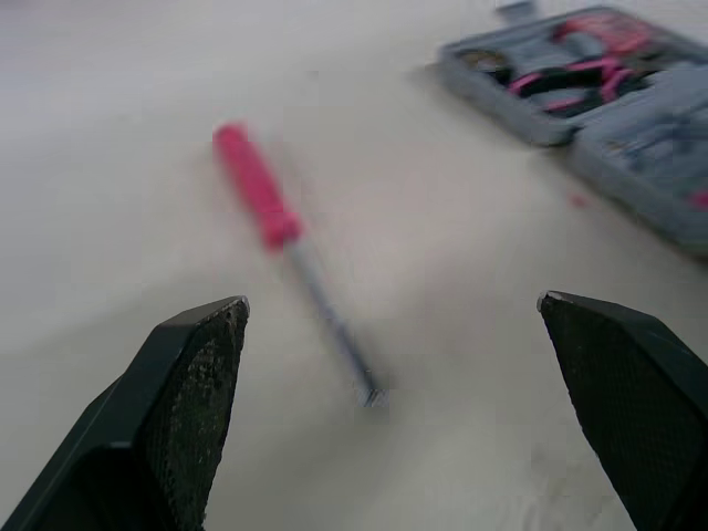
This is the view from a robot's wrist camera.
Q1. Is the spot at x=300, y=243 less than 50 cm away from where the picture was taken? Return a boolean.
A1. true

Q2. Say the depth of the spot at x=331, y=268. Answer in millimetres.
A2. 189 mm

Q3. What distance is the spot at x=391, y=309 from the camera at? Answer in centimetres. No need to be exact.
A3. 18 cm

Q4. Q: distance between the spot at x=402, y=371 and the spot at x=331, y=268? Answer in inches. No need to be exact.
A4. 2 in

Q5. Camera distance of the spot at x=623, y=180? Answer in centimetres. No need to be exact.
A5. 22 cm

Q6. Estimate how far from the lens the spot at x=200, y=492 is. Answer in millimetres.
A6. 71 mm

